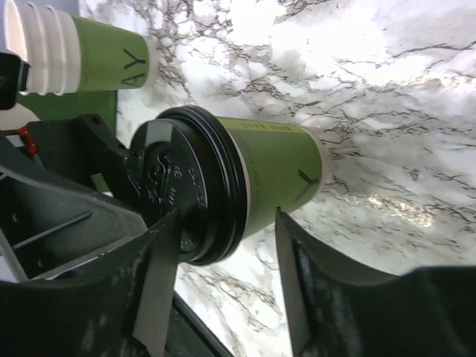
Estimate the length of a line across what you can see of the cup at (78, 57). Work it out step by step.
Real size ≈ 7.6 cm
Opposite edges: (73, 91), (84, 19)
Size in pixels = √((84 − 73)² + (91 − 19)²) = 73 px
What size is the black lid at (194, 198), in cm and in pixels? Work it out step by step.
Real size ≈ 8.2 cm
Opposite edges: (176, 108), (208, 263)
Size in pixels = √((208 − 176)² + (263 − 108)²) = 158 px
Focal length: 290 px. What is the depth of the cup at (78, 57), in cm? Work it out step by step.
Distance = focal length × real size ÷ size in pixels = 290 × 7.6 ÷ 73 = 30.2 cm
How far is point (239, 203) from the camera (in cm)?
13.5
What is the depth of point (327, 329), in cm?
6.5
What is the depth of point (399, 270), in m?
0.191
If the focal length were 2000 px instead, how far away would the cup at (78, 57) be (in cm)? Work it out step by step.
Distance = focal length × real size ÷ size in pixels = 2000 × 7.6 ÷ 73 = 208.2 cm
